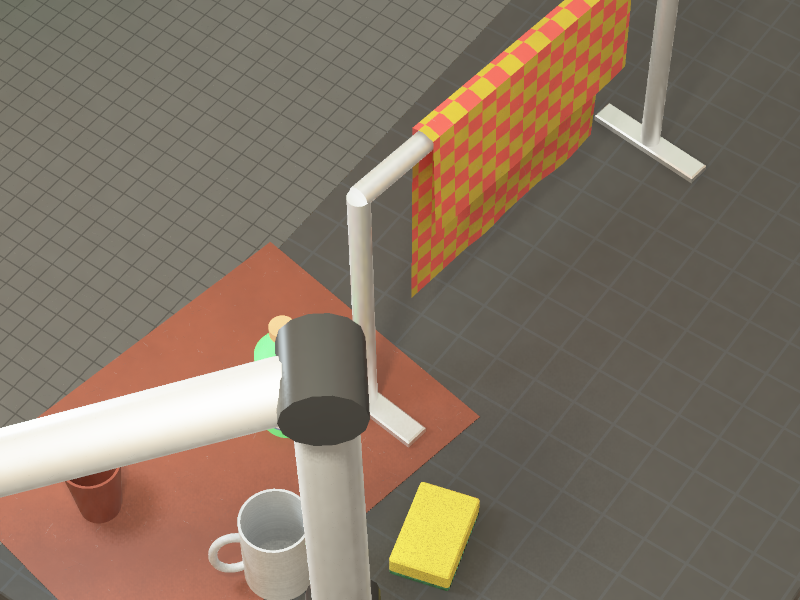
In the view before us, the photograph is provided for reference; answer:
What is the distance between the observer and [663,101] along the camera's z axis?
105.10 inches

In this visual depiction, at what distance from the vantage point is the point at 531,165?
255.3 cm

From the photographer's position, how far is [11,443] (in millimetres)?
1830

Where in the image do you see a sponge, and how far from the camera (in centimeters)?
(434,536), 238.0 centimeters

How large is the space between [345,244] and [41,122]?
55.89 inches

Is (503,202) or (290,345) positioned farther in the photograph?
(503,202)

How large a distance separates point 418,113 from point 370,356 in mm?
483

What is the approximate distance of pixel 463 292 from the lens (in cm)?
261.8

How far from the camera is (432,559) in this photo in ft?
7.751

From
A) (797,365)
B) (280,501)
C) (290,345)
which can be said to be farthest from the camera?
(797,365)

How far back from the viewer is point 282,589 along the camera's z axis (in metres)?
2.345

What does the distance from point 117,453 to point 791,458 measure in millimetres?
963

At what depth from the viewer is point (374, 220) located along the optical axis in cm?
268.7

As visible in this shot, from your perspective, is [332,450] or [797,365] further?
[797,365]

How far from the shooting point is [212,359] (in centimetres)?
256.1

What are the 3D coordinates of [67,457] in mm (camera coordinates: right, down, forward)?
(-285, 135, 1817)

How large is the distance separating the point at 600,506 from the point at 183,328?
1.822ft

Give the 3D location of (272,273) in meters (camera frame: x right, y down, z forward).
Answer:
(-0.158, -0.033, 2.637)
